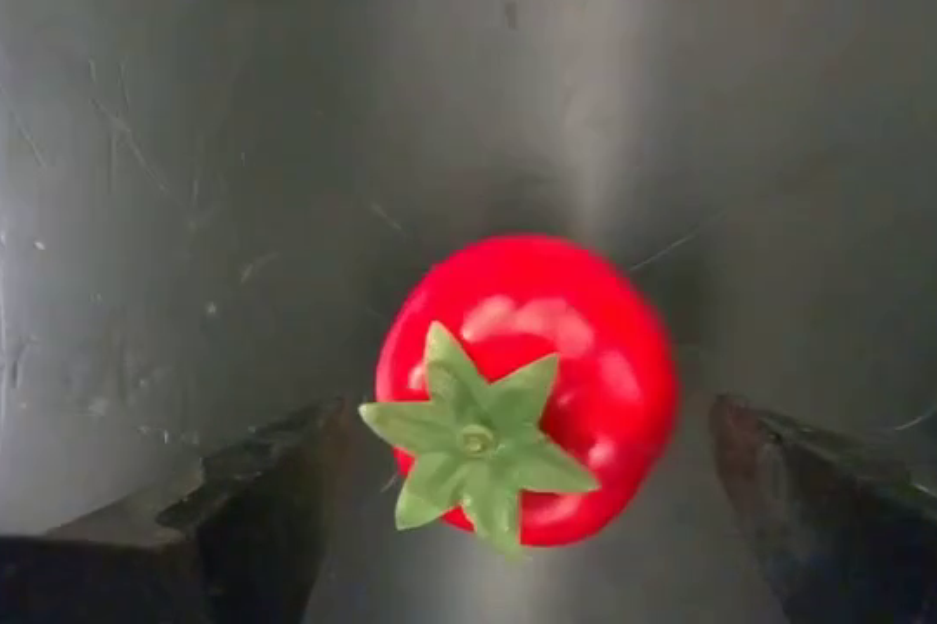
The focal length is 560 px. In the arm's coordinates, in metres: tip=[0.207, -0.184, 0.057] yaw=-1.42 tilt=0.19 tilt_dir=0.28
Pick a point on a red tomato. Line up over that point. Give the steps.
Red tomato: at (526, 389)
Where the gripper would land: (534, 414)
Offset right in the image ≈ -0.002 m
Offset up in the image ≈ 0.007 m
Image right, in the arm's axes = (cos(yaw), sin(yaw)) = (cos(-1.42), sin(-1.42)) = (0.150, -0.989)
Image up, in the arm's axes = (-sin(yaw), cos(yaw)) = (0.989, 0.150)
Move = offset right * image right + offset up * image up = -0.002 * (0.150, -0.989) + 0.007 * (0.989, 0.150) = (0.007, 0.003) m
New position = tip + move = (0.207, -0.184) + (0.007, 0.003) = (0.214, -0.181) m
Distance to move = sqrt(0.007^2 + 0.003^2) = 0.008 m
Lined up to begin with (within 0.02 m)? 0.008 < 0.02, so yes
